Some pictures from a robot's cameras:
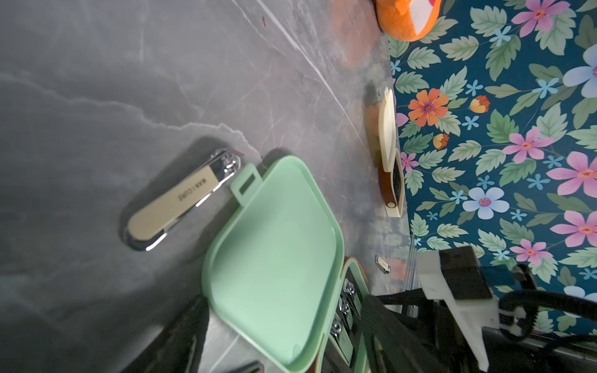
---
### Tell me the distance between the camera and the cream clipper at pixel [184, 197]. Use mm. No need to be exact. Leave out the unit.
90

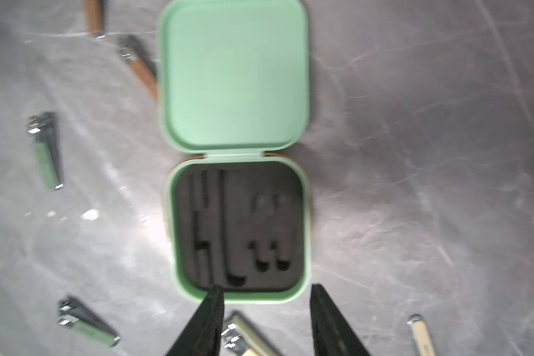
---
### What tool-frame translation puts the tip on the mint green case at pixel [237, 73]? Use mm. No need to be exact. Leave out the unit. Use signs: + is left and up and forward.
16, 81, 117

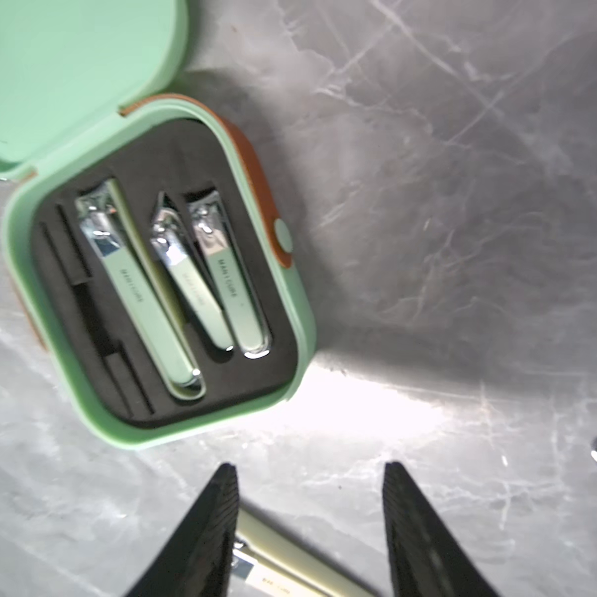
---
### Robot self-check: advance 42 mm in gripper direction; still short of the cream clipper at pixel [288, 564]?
No.

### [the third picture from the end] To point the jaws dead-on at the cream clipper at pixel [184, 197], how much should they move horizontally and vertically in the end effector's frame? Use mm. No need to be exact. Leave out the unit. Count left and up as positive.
45, 44

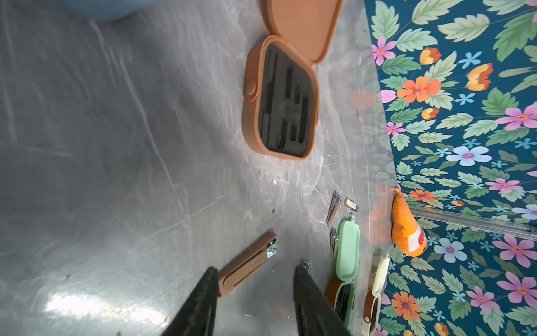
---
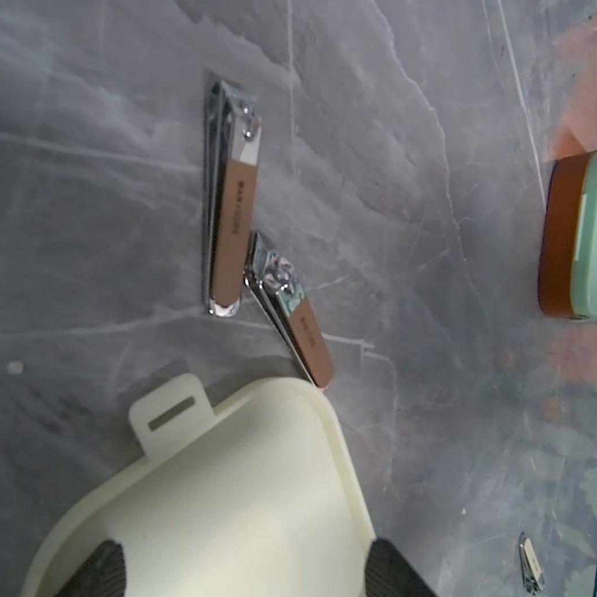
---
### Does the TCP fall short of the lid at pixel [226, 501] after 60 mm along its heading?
No.

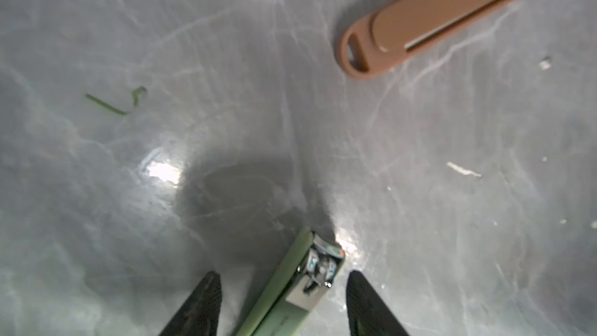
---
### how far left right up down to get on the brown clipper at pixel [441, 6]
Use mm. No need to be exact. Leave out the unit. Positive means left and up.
-51, 91

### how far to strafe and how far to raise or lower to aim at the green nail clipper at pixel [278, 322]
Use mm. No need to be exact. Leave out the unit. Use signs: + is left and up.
4, -17

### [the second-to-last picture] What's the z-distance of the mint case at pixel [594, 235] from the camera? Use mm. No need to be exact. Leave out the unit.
262

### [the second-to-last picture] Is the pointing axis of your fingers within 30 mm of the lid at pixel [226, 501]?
Yes.

